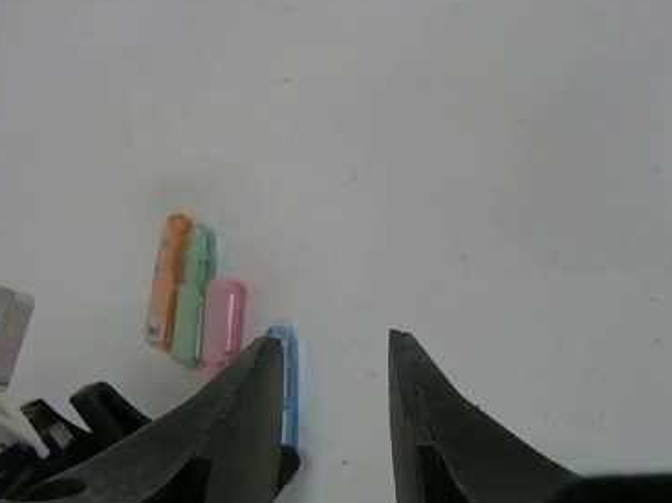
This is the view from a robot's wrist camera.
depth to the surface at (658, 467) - 27 centimeters
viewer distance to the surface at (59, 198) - 56 centimeters
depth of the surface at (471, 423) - 9 centimeters
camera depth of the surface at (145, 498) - 7 centimeters
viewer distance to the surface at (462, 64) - 35 centimeters
